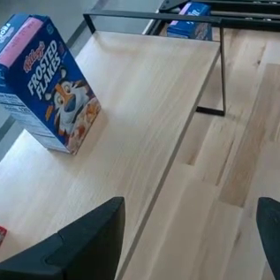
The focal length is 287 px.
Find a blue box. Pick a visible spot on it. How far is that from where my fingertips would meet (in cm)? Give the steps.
Where the fingertips would meet: at (195, 211), depth ≈ 11.0 cm
Blue box: at (43, 84), depth ≈ 25.4 cm
Ahead = object depth − fingertip depth = 25.4 − 11.0 = 14.4 cm
Right of the fingertips ≈ -12.2 cm
Down from the fingertips ≈ -8.8 cm
Total distance = √(ahead² + right² + down²) = √(14.4² + (-12.2)² + (-8.8)²) = 20.8 cm
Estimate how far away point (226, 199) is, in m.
0.414
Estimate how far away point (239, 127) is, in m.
0.470
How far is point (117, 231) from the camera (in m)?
0.092
